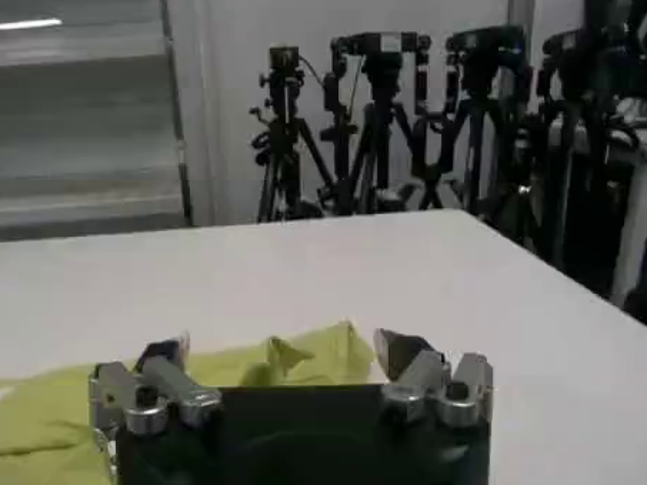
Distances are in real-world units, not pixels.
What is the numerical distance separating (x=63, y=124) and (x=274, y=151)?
2.304 ft

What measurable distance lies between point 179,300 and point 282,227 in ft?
0.823

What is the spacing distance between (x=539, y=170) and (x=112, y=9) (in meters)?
1.311

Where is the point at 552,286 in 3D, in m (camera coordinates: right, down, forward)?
(0.222, 0.043, 0.486)

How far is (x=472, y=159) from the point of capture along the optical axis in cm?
134.3

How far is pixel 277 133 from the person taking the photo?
3.927ft

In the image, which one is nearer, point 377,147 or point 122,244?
point 122,244

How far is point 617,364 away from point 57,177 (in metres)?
1.475

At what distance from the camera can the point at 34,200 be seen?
115.4 cm

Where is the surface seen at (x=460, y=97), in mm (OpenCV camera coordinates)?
(409, -438, 1478)

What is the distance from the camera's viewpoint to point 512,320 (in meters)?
0.426

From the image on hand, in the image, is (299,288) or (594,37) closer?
(299,288)

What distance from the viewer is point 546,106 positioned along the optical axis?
1391 mm

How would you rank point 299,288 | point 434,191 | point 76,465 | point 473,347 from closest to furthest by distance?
point 76,465, point 473,347, point 299,288, point 434,191

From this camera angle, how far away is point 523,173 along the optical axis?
4.294ft

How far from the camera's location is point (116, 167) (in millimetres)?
1438

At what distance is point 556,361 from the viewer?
1.202 feet

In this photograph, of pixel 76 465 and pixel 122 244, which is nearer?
pixel 76 465

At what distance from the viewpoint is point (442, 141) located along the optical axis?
1.467 metres

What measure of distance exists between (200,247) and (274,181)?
64.3cm

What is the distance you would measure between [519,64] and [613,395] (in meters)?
1.014

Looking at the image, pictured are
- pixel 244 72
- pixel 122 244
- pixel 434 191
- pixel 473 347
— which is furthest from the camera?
pixel 244 72

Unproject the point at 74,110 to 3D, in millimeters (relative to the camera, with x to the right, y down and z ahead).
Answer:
(-758, -403, 1369)
